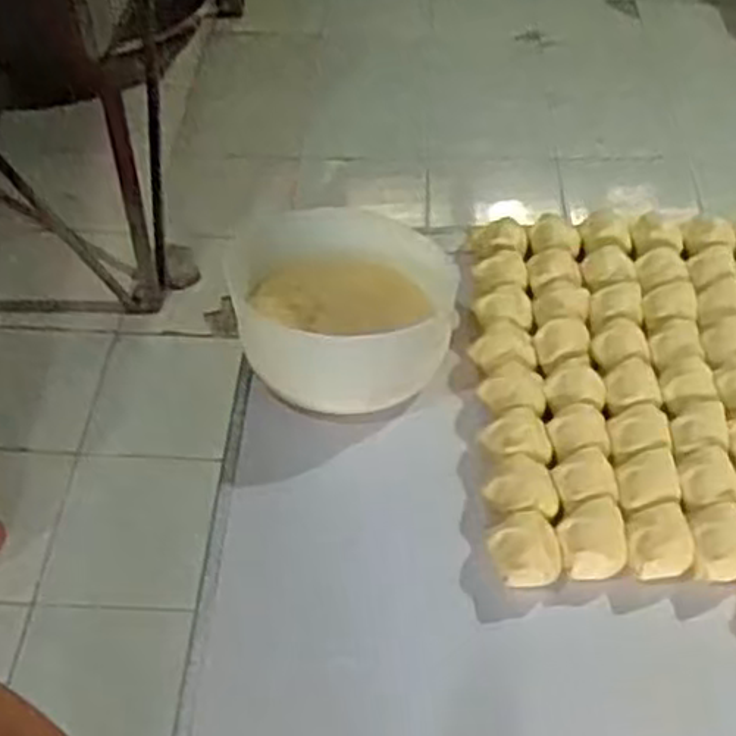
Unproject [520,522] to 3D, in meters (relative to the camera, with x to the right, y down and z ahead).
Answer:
(0.104, 0.105, 0.690)

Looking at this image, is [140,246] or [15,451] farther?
[140,246]

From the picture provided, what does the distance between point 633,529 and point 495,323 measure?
0.210 meters

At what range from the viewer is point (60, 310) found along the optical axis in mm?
2169

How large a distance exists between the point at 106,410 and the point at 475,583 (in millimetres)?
1421

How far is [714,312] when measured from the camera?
2.682 ft

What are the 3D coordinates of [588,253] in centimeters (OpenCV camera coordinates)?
(19.1, -9.9, 88.5)

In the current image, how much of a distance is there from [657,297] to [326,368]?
0.287 meters

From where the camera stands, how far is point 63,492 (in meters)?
1.898

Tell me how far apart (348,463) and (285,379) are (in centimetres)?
8.0

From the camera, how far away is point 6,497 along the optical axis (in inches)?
74.54

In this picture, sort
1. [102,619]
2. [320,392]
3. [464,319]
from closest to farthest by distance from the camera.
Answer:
1. [320,392]
2. [464,319]
3. [102,619]

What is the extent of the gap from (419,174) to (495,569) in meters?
2.239

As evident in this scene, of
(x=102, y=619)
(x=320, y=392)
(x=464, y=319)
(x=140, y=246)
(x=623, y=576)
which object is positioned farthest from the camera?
(x=140, y=246)

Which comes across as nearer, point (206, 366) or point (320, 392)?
point (320, 392)

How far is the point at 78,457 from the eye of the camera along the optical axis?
6.283 feet

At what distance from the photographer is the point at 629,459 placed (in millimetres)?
722

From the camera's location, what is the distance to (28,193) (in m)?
2.297

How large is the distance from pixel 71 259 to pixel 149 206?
20.8 centimetres

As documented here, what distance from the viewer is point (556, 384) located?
777 mm

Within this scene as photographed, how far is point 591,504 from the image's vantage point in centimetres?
70.0

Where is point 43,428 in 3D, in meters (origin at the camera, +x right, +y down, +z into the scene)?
(-0.608, 0.114, 1.944)
